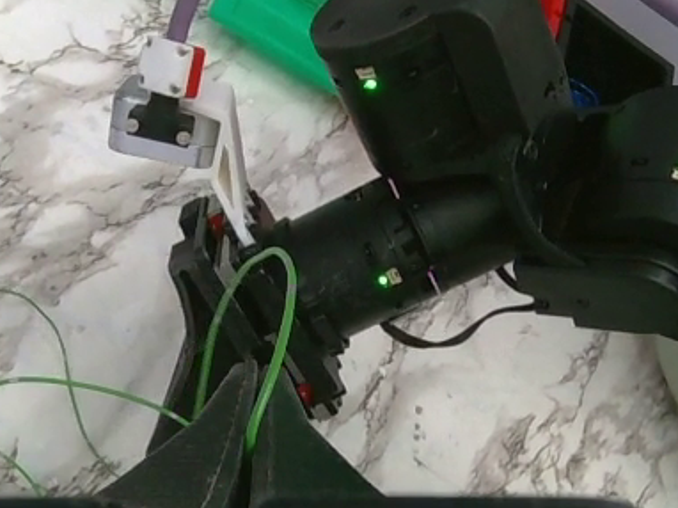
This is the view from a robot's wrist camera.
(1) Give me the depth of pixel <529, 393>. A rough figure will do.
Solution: 0.54 m.
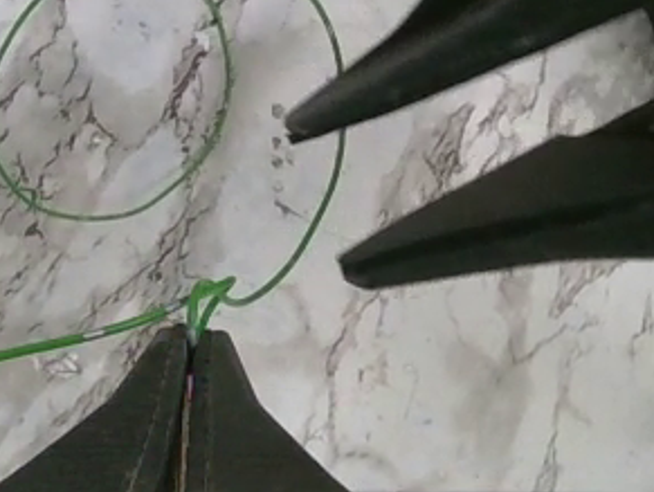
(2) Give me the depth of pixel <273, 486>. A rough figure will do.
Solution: 0.08 m.
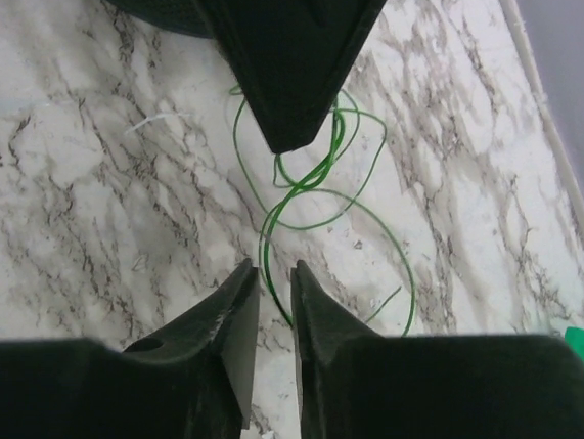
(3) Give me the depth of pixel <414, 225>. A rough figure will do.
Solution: 0.31 m.
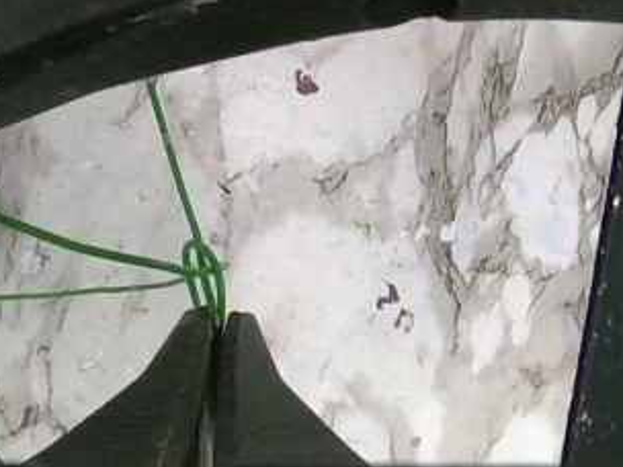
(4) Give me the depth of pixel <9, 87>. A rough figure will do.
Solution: 0.09 m.
